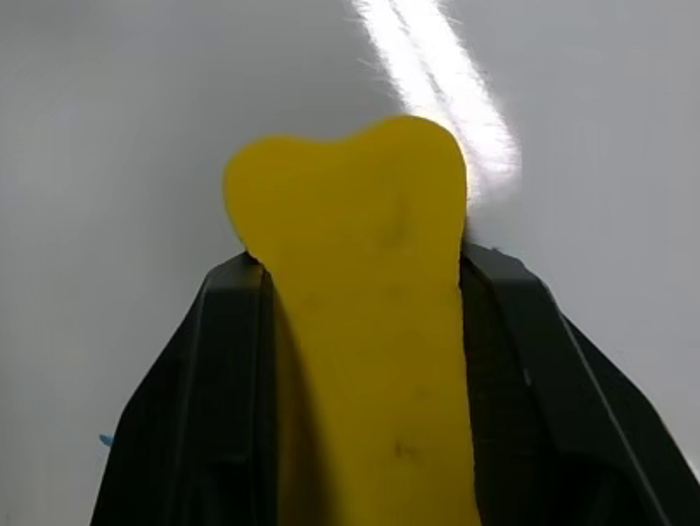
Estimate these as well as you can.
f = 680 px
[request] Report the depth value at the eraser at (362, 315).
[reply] 8.7 cm
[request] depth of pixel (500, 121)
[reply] 11.7 cm
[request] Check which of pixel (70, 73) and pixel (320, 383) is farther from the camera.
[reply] Pixel (70, 73)
